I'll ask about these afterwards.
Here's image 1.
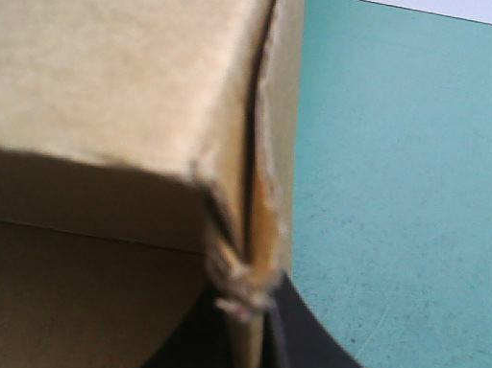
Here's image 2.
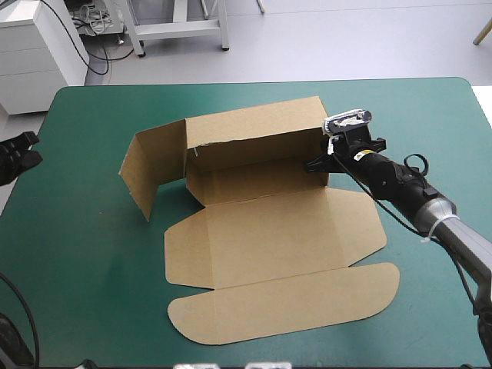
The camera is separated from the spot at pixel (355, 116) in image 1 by 358 mm.
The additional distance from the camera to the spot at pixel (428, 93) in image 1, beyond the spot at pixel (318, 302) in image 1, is 98 mm.
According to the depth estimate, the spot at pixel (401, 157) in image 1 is 336 mm from the camera.
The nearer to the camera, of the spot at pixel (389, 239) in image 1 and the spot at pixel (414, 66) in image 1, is the spot at pixel (389, 239) in image 1.
